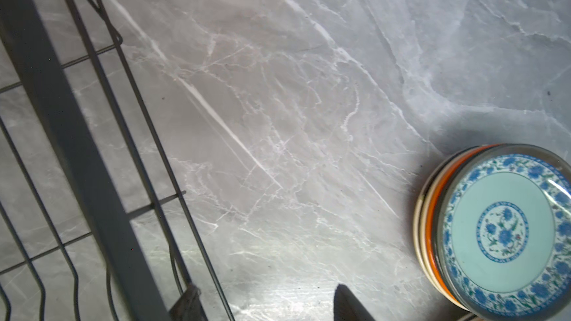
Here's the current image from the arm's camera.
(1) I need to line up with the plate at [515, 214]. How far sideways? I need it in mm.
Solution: Maybe 237 mm to the right.
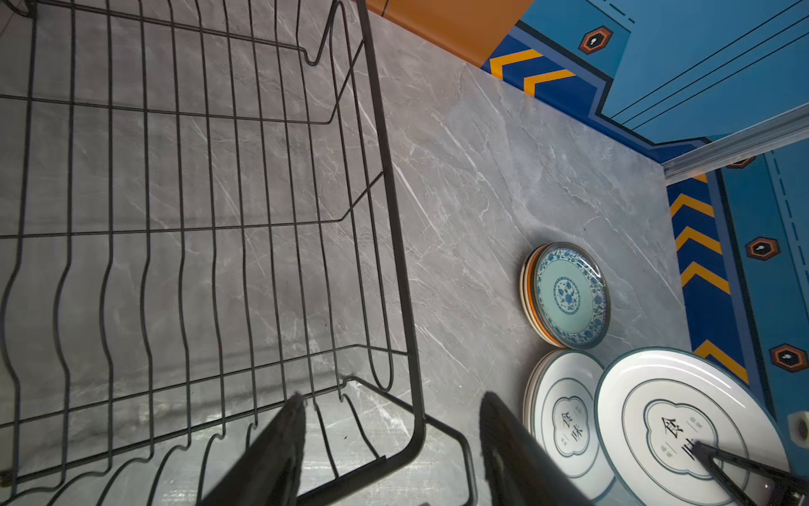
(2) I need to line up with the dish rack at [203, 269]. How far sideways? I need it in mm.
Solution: Maybe 191 mm to the left.
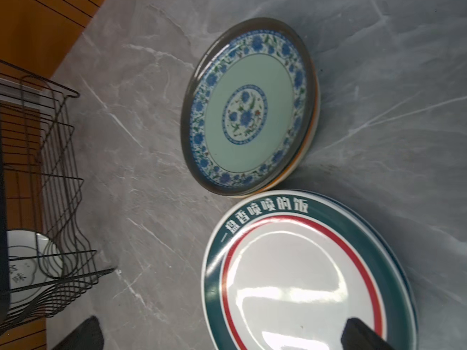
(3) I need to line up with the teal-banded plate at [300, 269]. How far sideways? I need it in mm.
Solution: Maybe 65 mm to the right.
